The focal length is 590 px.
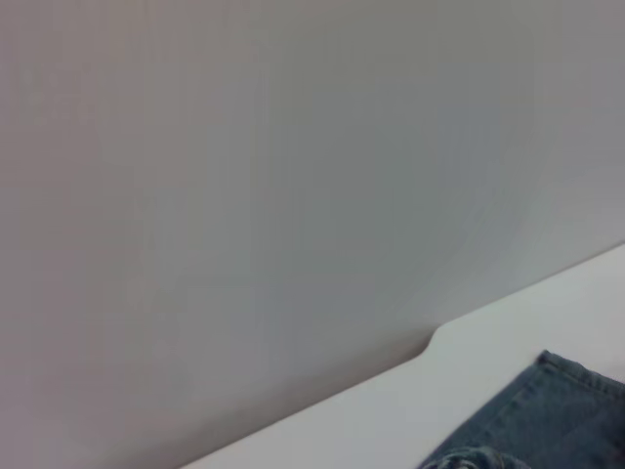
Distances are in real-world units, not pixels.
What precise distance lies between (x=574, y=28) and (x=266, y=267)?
0.333 m

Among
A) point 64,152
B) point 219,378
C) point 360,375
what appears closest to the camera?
point 64,152

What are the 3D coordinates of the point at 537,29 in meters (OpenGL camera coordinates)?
(0.188, 0.169, -0.488)

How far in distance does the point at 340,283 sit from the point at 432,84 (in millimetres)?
176

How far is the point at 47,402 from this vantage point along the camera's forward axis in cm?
40.8

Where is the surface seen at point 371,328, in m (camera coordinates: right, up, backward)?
(0.061, -0.085, -0.553)

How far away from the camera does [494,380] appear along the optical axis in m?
0.541

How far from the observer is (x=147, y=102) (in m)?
0.349

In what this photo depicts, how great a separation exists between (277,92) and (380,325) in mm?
259

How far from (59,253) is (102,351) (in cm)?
8.5

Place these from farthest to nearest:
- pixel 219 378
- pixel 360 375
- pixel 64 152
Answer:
pixel 360 375, pixel 219 378, pixel 64 152

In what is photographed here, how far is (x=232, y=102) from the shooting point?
1.237ft

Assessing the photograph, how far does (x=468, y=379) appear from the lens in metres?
0.544

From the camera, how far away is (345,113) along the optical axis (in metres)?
0.425

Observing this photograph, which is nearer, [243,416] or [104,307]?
[104,307]

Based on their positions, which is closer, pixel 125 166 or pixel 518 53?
pixel 125 166

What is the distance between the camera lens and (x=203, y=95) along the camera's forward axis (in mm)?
365

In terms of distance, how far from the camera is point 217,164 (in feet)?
1.282

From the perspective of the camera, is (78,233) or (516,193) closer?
(78,233)

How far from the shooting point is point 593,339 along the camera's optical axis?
582 mm

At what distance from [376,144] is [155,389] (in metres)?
0.250

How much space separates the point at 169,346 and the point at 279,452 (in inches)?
5.13

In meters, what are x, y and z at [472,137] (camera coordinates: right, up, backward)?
(0.141, 0.085, -0.505)
